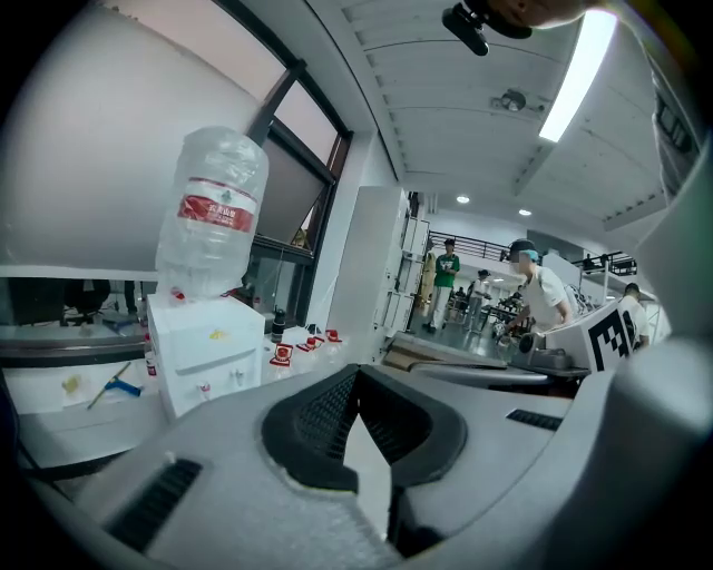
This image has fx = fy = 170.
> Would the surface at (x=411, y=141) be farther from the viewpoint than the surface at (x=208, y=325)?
Yes.
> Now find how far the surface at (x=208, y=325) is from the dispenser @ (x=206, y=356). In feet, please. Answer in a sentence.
I'd say 0.3 feet.
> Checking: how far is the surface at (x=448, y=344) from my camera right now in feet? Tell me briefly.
Close to 7.7 feet.
